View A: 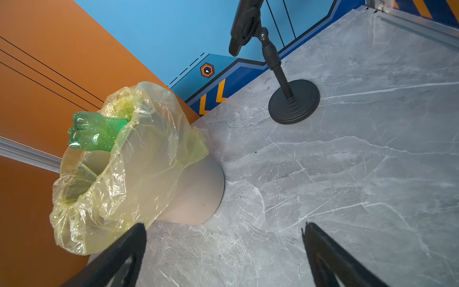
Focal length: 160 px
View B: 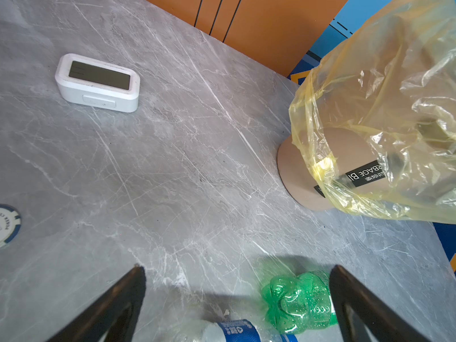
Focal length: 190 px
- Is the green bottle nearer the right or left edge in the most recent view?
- right
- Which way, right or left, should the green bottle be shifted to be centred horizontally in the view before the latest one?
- right
